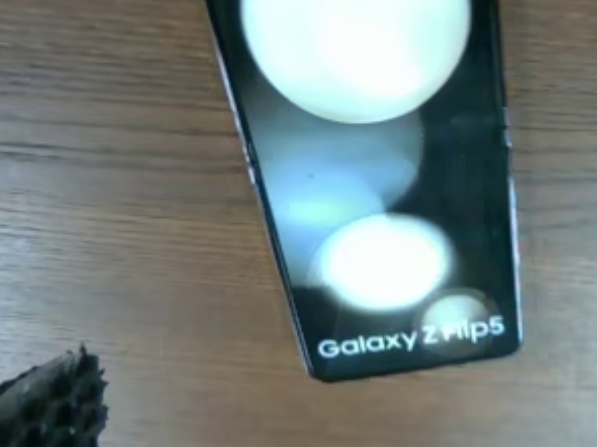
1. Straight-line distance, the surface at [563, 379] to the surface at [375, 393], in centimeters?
6.6 centimeters
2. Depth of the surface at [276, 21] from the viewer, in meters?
0.158 meters
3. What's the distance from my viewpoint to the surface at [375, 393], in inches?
9.1 inches
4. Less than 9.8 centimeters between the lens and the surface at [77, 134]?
Nope
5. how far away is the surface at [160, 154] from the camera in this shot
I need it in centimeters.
19.3 centimeters
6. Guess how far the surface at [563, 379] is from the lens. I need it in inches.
8.7 inches
